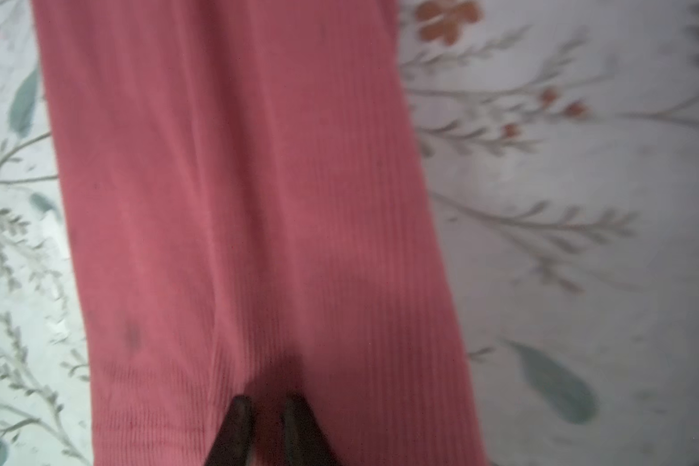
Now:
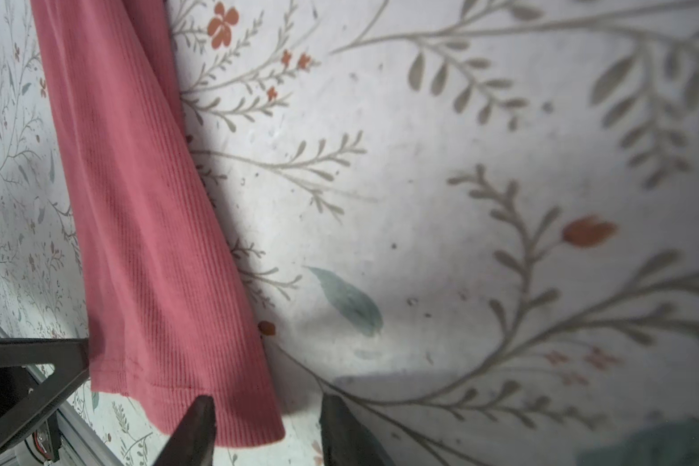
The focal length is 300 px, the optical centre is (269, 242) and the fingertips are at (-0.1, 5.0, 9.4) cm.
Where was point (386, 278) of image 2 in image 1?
[622, 345]
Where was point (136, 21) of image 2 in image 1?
out of view
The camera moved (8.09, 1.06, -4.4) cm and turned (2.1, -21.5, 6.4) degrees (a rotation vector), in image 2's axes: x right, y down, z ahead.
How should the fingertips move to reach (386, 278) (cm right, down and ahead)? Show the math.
Same point in image 1: (622, 345)
Lens distortion: small
Without the rotation = (622, 345) rotated by (-2.1, 21.5, -6.4) degrees = (1195, 379)
Disparity in x = 1195 − 386 = 809 px
Pixels from centre = 1195 − 269 = 926 px
Depth = (focal length × move right − pixels from centre × move ahead) ÷ disparity = (300 × 8.09 − 926 × (-4.4)) ÷ 809 = (2427 − (-4074.4)) ÷ 809 = 6501.4 ÷ 809 = 8.0 cm
Right of the camera = (x − centre x) × depth ÷ focal length = (386 − 269) × 8.0 ÷ 300 = 3.1 cm
Down from the camera = (y − centre y) × depth ÷ focal length = (278 − 242) × 8.0 ÷ 300 = 1.0 cm
Offset = (right, down, depth) − fingertips = (3.1, 1.0, 8.0) − (-0.1, 5.0, 9.4) = (3.2, -4.0, -1.4) cm
Between the fingers? no
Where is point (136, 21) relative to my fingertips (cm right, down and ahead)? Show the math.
Same point in image 1: out of view, so can't triangulate
Depth by eye ≈ 12.0 cm
Right of the camera ≈ -5.3 cm
Down from the camera ≈ -8.3 cm
Offset = (right, down, depth) − fingertips = (-5.3, -8.3, 12.0) − (-0.1, 5.0, 9.4) = (-5.2, -13.3, 2.6) cm
Between the fingers? no
